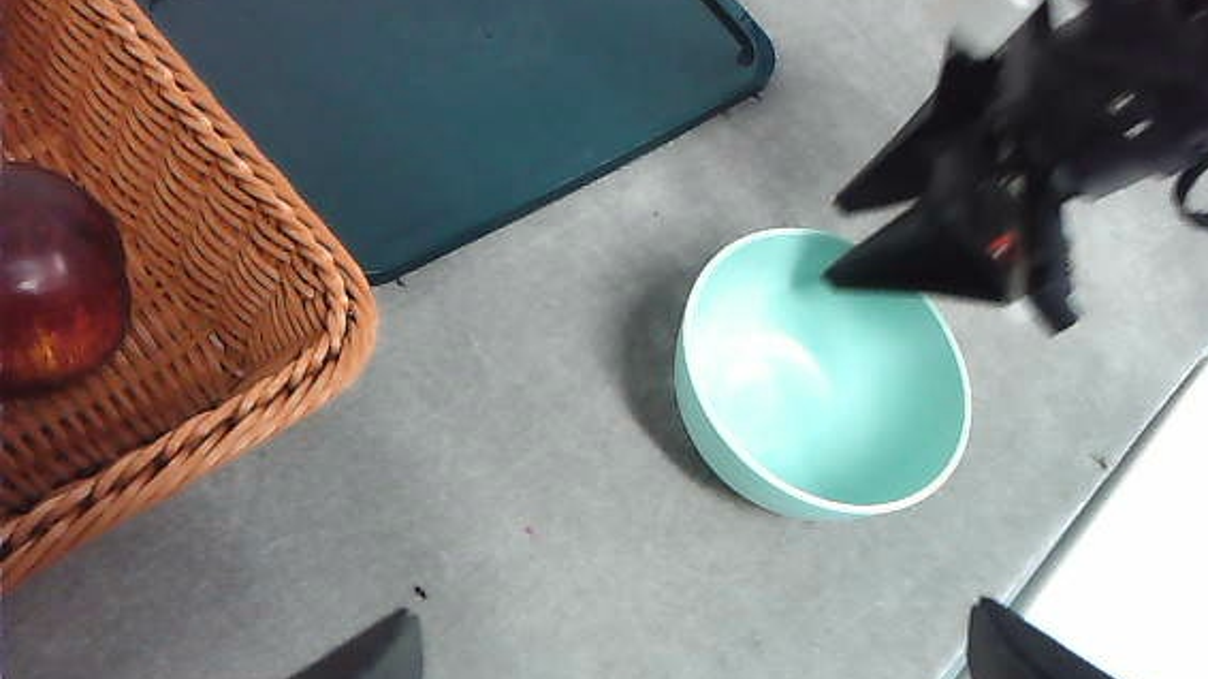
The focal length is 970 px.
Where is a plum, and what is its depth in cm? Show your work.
Pixel: (56, 274)
Opposite edges: (65, 178), (65, 381)
Apparent span = 381 - 178 = 203 px
Real span ≈ 5.9 cm
Distance from the camera = focal length × real span / apparent span = 970 × 5.9 / 203 = 28.2 cm
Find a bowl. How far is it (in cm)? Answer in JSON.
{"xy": [822, 376], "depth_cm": 43.0}
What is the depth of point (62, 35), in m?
0.324
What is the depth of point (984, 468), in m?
0.442
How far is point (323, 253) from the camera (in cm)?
30.0
